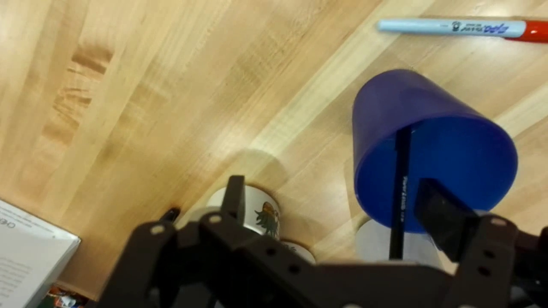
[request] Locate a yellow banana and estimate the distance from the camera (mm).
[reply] I can't see the yellow banana here.
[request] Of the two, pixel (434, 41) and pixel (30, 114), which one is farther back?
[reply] Pixel (30, 114).
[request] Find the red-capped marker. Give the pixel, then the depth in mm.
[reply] (458, 27), 207 mm
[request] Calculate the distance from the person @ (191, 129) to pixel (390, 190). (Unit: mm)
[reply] There isn't a person in this view.
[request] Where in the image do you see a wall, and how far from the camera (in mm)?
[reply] This image doesn't seem to have a wall in it.
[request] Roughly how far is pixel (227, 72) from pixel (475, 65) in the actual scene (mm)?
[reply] 186 mm.
